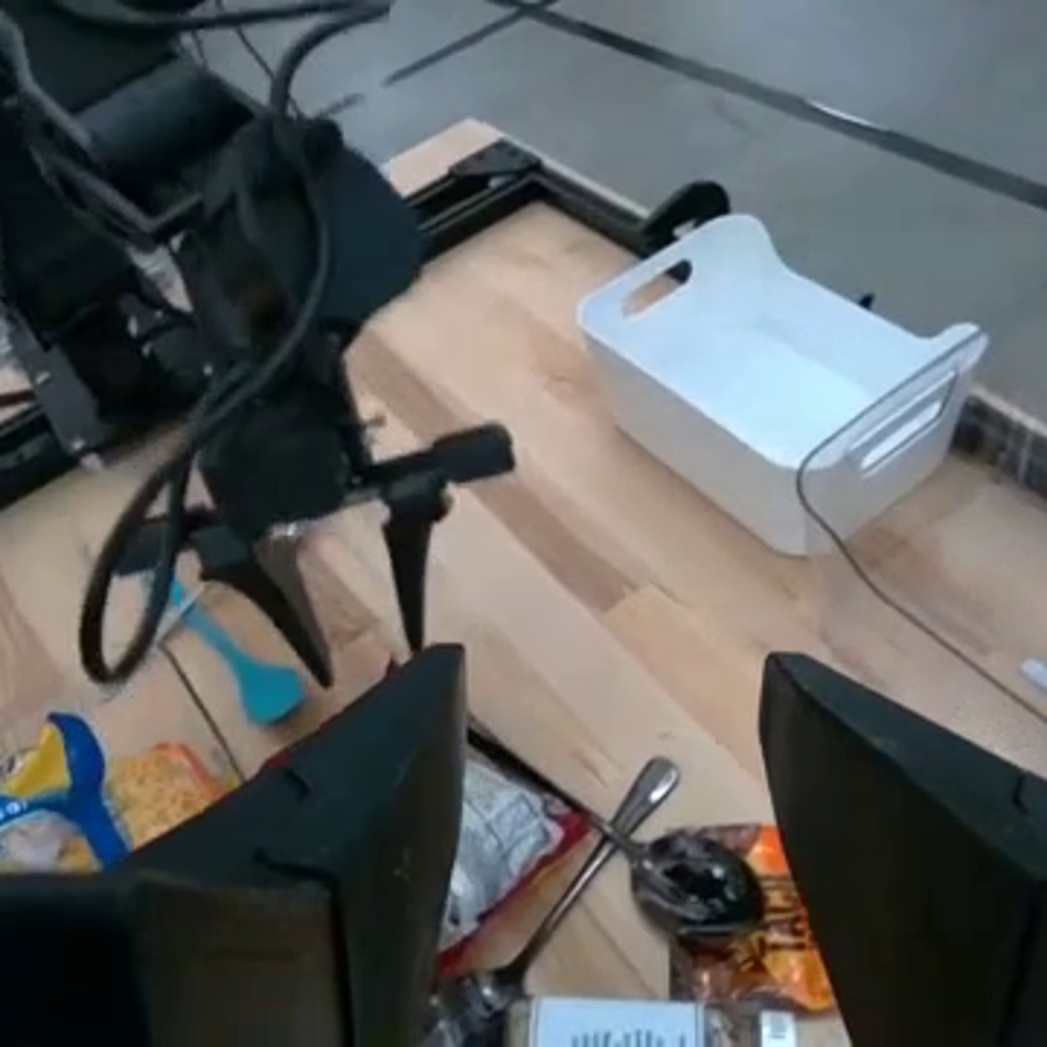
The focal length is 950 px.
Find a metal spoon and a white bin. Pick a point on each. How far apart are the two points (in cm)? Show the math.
Metal spoon: pixel (475, 1001), depth ≈ 38.4 cm
White bin: pixel (751, 364), depth ≈ 60.9 cm
Offset in the image plane ≈ 34.0 cm
Depth offset = 60.9 - 38.4 = 22.5 cm
Straight-line distance = √(offset in the image plane² + depth offset²) = √(34.0² + 22.5²) = 40.8 cm
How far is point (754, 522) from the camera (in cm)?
52.0
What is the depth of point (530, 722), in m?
0.48
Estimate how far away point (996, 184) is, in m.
2.16
